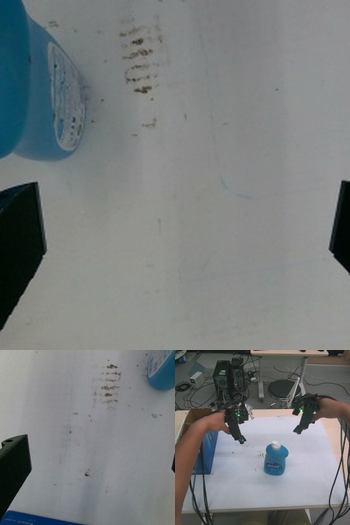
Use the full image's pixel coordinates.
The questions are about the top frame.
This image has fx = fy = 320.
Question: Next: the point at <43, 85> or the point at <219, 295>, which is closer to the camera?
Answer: the point at <43, 85>

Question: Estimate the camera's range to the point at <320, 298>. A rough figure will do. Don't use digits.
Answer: three hundred twenty-seven millimetres

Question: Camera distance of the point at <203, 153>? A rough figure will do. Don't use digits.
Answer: three hundred nine millimetres

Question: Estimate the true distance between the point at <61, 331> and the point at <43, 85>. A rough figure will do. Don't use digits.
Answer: two hundred forty-four millimetres

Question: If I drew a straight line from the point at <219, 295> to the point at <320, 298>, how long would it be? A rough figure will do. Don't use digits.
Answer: one hundred two millimetres

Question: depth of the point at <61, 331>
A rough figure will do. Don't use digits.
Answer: three hundred millimetres

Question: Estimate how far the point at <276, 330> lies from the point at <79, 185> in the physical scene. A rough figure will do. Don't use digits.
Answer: two hundred forty-two millimetres

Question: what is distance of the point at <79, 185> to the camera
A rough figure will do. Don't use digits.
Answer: two hundred ninety-six millimetres

